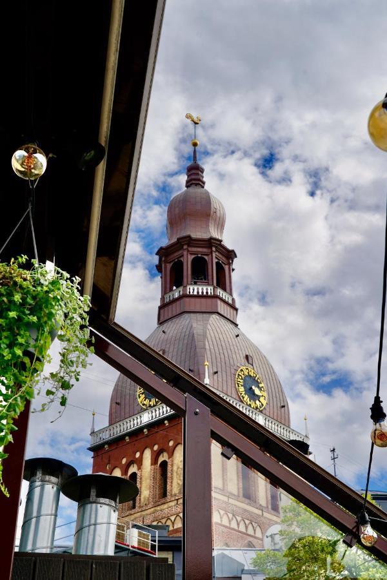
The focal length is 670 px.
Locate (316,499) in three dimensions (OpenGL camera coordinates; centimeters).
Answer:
(89, -151, -483)

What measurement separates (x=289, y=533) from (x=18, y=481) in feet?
9.12

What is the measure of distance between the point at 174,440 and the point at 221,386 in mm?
3958

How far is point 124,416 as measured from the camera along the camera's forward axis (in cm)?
3988

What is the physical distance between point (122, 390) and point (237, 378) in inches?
283

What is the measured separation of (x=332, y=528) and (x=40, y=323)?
349 cm

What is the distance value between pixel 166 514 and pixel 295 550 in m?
31.0

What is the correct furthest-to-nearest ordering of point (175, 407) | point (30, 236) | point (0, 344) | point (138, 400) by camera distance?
point (138, 400)
point (175, 407)
point (30, 236)
point (0, 344)

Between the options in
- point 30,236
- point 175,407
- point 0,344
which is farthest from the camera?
point 175,407

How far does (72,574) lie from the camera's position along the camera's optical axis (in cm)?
512

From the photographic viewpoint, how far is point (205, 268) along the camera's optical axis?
146ft

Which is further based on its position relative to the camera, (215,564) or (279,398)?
(279,398)

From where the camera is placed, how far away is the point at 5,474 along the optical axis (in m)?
3.96

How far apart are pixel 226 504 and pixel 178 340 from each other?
33314 millimetres

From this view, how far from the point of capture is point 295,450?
518cm

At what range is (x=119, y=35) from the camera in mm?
3340

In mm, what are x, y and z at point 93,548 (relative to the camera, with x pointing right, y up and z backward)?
(-1314, -3393, -8773)

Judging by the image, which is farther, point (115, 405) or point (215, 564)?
point (115, 405)

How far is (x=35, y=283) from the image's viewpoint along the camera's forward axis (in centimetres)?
301

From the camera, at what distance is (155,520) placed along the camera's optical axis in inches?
1394

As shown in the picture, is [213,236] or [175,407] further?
[213,236]

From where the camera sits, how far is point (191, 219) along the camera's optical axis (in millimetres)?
45531

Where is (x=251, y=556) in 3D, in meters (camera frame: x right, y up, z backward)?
(0.49, -2.22, -5.58)
